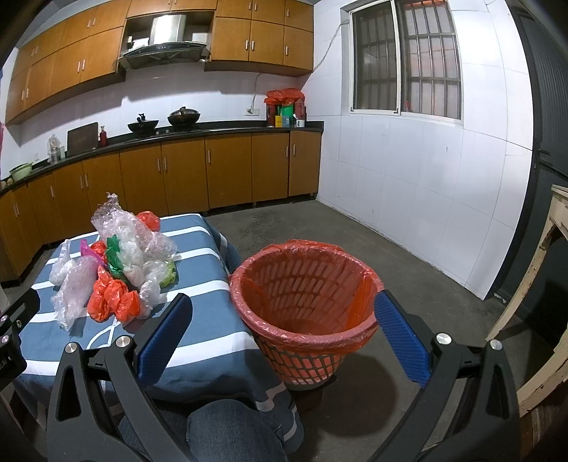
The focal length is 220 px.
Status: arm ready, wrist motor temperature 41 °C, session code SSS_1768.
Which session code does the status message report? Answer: SSS_1768
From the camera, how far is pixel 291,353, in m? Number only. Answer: 0.31
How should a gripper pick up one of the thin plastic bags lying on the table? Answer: Pinch a gathered fold of the plastic gently and lift slowly so that it doesn't tear or drag the others along.
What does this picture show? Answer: A kitchen with wooden cabinets and a dark countertop, where a table piled with plastic bags stands next to a big plastic-lined basket, with gripper arms in the foreground.
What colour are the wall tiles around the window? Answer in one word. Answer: White
